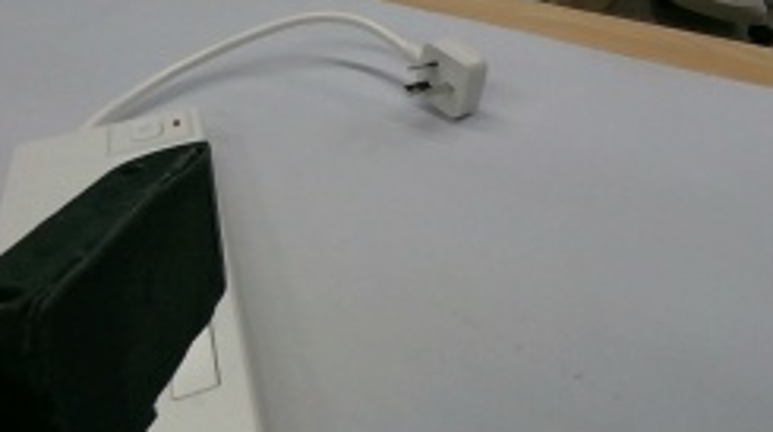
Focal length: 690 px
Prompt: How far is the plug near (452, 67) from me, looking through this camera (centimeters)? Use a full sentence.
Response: In camera coordinates, the plug near (452, 67) has a depth of 36.3 centimeters.

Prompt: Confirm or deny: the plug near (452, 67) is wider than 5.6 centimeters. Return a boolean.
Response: false

